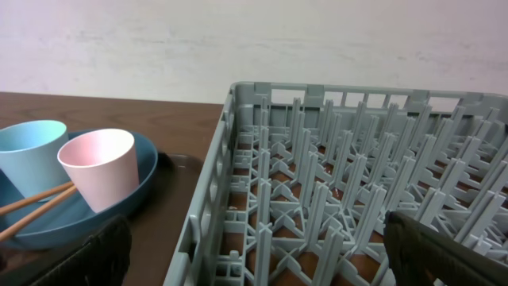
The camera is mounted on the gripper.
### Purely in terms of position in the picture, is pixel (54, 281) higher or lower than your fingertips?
Pixel (54, 281) is lower in the picture.

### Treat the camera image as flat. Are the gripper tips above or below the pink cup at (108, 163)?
The gripper tips appear below the pink cup at (108, 163) in the camera image.

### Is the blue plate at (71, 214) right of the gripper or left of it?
It's left for the blue plate at (71, 214).

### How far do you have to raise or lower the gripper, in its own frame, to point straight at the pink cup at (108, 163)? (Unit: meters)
It's 0.055m down.

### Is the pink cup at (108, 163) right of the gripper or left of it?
It's left for the pink cup at (108, 163).

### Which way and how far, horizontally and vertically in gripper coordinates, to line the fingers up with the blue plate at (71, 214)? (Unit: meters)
Move the gripper 0.217m left and 0.136m down.

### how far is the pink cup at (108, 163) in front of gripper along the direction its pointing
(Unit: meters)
About 0.152m, forward only.

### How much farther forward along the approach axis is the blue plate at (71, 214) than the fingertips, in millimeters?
169mm more.

